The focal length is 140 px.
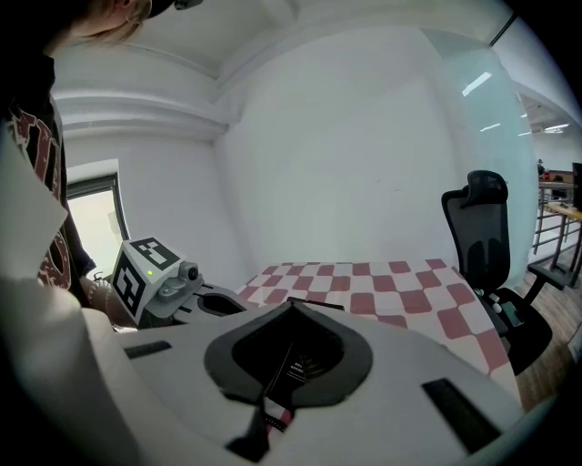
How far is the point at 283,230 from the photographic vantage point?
4.239 feet

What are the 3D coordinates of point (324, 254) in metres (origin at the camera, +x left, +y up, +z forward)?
(-0.271, -0.190, 1.188)

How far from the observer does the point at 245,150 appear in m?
1.19

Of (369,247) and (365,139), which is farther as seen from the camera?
(369,247)

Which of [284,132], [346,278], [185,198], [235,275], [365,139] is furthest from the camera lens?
[235,275]

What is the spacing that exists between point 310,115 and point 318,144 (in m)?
0.25

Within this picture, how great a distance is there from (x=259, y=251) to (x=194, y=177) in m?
1.07

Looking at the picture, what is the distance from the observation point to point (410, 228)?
0.83 metres

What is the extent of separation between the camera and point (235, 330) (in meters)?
0.06

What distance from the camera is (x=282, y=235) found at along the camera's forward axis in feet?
4.31

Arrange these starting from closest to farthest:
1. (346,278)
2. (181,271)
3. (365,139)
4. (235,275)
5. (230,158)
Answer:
(181,271) → (346,278) → (365,139) → (230,158) → (235,275)

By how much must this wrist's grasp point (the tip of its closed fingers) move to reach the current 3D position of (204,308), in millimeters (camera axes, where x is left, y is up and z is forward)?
(94, -32, 22)

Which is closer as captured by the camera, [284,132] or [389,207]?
[389,207]

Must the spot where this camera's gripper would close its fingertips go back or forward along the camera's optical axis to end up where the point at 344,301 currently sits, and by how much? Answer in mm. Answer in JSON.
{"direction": "forward", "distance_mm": 246}

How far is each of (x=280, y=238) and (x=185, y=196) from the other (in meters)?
1.04

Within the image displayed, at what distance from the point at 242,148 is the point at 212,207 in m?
0.70

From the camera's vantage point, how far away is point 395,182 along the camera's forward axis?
79.2 centimetres

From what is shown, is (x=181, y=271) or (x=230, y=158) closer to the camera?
(x=181, y=271)

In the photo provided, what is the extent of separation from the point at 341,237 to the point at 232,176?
1266 mm

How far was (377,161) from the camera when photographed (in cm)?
79.7

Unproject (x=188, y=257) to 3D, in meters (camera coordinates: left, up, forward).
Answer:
(0.998, -0.231, 1.115)

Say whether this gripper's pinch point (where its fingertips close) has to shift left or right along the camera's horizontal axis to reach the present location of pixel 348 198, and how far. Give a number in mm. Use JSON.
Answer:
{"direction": "right", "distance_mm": 417}

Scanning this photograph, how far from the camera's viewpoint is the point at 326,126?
33.39 inches

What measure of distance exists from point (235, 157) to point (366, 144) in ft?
3.97

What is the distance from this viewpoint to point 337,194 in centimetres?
98.8

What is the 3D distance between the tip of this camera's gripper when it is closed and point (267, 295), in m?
0.41

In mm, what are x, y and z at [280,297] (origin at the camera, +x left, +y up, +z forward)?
(44, -218, 439)
